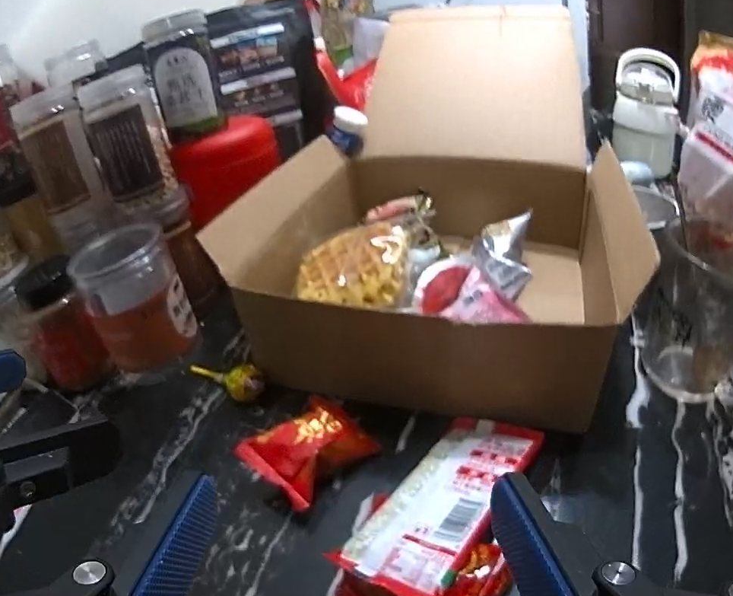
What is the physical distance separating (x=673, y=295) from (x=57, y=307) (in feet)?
1.446

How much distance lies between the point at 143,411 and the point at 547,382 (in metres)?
0.292

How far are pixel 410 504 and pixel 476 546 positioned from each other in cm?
4.2

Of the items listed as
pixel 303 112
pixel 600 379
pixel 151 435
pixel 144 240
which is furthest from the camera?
pixel 303 112

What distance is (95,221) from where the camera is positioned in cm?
35.2

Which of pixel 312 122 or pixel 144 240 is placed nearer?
pixel 144 240

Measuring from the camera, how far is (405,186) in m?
0.464

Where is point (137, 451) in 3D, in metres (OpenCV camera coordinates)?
(-0.166, 0.107, 0.295)

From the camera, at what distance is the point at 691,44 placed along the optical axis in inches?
100.66

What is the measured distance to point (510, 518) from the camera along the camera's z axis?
9.6 centimetres

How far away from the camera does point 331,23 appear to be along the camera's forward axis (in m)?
0.669

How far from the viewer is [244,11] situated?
0.426 meters

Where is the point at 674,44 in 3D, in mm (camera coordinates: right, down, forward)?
(2416, -2086, 2722)

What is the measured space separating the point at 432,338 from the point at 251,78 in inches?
14.26

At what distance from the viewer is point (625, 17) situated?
2.809 m

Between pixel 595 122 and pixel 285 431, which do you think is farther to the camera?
pixel 595 122

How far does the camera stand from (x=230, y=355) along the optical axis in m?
0.373

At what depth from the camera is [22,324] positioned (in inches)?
13.63

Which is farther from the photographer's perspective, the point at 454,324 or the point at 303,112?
the point at 303,112

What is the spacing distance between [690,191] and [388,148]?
301 mm

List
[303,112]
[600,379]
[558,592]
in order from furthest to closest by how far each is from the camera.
[303,112], [600,379], [558,592]

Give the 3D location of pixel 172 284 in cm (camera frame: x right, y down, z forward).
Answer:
(-15.0, -1.3, 34.2)

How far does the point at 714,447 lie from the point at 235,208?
0.371 meters
